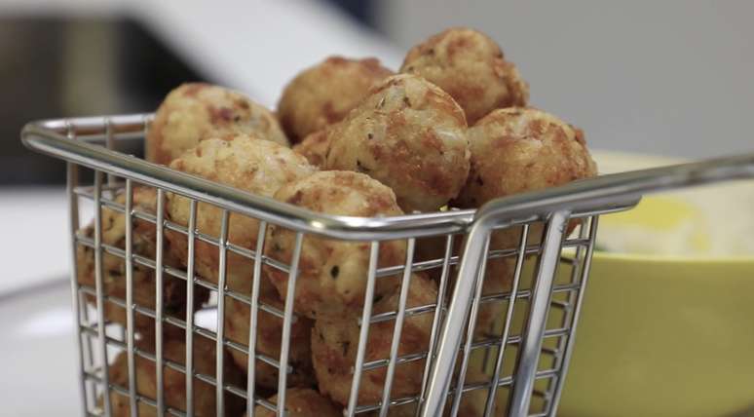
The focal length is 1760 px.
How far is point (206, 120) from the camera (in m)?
0.49
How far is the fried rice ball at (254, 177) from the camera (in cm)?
43.8
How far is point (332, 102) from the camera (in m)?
0.51
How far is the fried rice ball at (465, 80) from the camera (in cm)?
47.0
